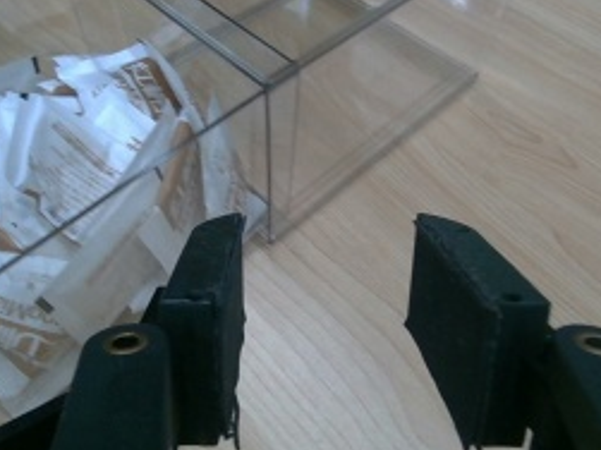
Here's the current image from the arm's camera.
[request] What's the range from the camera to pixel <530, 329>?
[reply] Pixel <530, 329> sits about 7.1 cm away.
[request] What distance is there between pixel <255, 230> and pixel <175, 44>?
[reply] Approximately 10.0 cm.
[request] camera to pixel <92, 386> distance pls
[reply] Maybe 6.0 cm.
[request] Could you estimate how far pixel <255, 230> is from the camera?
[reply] I'd estimate 27.1 cm.
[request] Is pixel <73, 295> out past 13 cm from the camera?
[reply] Yep
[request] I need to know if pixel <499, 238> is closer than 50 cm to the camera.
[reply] Yep
